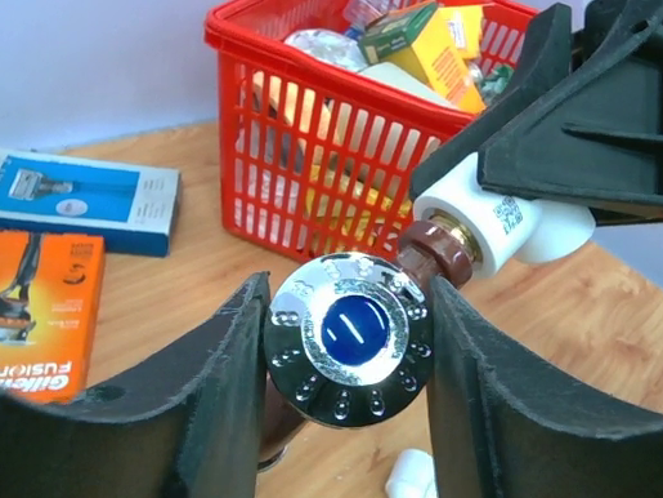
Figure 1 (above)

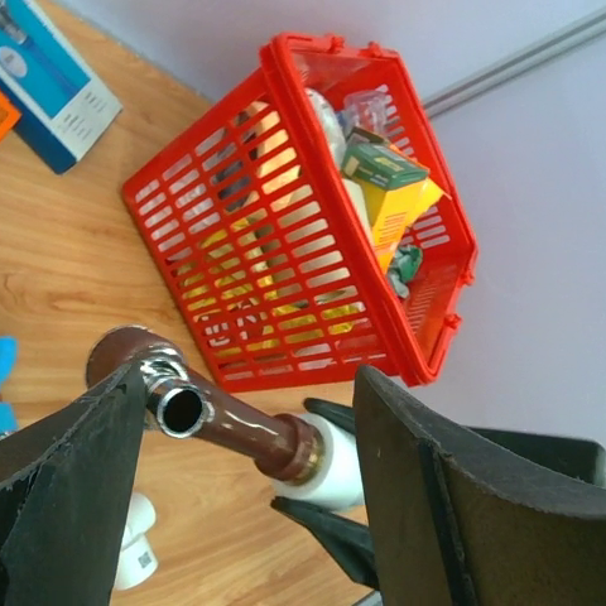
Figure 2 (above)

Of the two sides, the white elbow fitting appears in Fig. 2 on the left.
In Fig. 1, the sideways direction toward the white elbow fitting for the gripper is right.
